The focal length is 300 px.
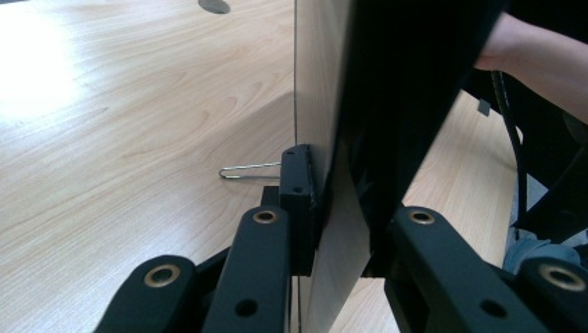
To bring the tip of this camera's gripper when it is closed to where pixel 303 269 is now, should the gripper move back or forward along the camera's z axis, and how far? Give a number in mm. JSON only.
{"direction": "back", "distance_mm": 24}

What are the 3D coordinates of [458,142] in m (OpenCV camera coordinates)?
(0.244, -0.036, 0.444)

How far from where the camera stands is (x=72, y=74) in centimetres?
30.2

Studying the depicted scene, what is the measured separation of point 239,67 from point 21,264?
294 millimetres

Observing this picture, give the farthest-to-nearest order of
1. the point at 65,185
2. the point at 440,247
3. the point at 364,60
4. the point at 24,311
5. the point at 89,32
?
1. the point at 89,32
2. the point at 65,185
3. the point at 24,311
4. the point at 440,247
5. the point at 364,60

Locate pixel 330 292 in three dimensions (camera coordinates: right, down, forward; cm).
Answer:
(1.1, 3.9, 9.3)

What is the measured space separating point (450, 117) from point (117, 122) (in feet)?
1.513

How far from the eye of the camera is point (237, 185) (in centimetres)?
28.5

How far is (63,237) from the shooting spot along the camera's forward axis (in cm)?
21.4

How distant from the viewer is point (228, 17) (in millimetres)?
454

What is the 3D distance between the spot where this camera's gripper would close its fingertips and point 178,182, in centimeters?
19.3

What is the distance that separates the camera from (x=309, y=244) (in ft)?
0.275

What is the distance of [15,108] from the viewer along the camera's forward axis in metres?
0.261

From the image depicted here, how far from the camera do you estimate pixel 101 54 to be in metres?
0.329

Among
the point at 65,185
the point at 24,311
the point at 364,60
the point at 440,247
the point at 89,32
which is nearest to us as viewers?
the point at 364,60

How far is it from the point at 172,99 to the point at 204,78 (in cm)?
5.3

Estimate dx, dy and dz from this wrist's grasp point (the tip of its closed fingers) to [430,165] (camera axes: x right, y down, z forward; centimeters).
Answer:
(16.8, -0.3, 27.9)

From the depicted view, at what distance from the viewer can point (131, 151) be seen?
27.1 centimetres

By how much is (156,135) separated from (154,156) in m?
0.025

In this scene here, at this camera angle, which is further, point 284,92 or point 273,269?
point 284,92

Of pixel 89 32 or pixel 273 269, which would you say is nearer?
pixel 273 269

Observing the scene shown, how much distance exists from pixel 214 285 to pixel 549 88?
1.429 feet

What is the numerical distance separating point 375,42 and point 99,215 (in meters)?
0.254

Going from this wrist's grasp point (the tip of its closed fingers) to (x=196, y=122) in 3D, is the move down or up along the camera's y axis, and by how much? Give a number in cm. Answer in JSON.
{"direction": "up", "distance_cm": 4.8}

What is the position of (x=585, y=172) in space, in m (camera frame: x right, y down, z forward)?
(0.387, 0.008, 0.397)

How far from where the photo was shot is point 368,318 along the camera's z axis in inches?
9.80

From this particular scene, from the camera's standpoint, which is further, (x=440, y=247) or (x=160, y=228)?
(x=160, y=228)
